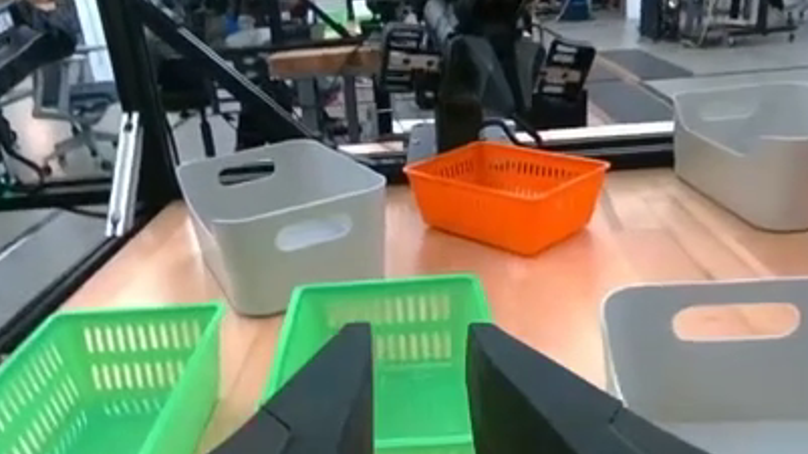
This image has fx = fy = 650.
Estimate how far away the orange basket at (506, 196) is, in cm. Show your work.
Actual span ≈ 16.4 cm
Opposite edges: (410, 180), (590, 213)
Span in pixels = √((590 - 410)² + (213 - 180)²) = 183 px
Distance = focal length · actual span / span in pixels = 650 · 16.4 / 183 = 58.3 cm
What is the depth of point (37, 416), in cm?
36.3
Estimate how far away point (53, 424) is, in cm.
37.3
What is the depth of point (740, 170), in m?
0.55
